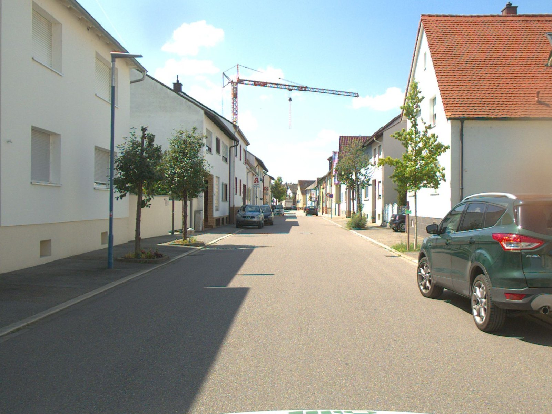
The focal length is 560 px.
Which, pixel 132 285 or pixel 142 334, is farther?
pixel 132 285

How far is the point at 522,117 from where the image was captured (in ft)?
68.9

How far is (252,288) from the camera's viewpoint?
10501mm

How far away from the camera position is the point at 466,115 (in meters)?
21.2

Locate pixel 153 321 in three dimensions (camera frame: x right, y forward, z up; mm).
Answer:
(-1641, 7572, -1464)

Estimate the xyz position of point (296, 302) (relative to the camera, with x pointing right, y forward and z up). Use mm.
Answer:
(327, 8972, -1458)

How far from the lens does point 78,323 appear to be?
7.59 meters

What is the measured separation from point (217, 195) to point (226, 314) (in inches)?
1196

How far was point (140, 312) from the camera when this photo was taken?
846 centimetres

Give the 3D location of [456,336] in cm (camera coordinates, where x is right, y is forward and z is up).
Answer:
(217, 662, -149)

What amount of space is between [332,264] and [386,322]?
7638 mm

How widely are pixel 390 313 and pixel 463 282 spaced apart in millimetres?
1136

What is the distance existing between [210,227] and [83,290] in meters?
25.7

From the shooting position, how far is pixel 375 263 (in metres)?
15.6

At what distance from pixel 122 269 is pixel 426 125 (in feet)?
54.8

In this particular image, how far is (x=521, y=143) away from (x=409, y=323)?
53.6 ft

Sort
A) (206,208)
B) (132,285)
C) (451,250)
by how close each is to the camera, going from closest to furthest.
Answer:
(451,250)
(132,285)
(206,208)

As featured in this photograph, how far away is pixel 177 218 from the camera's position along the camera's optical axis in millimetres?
28676

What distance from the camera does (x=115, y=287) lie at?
36.1ft

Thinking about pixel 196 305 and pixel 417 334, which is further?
pixel 196 305

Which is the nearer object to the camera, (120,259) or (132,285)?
(132,285)

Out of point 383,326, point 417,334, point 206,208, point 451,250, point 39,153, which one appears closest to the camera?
point 417,334

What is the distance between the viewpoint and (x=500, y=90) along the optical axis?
22.1m
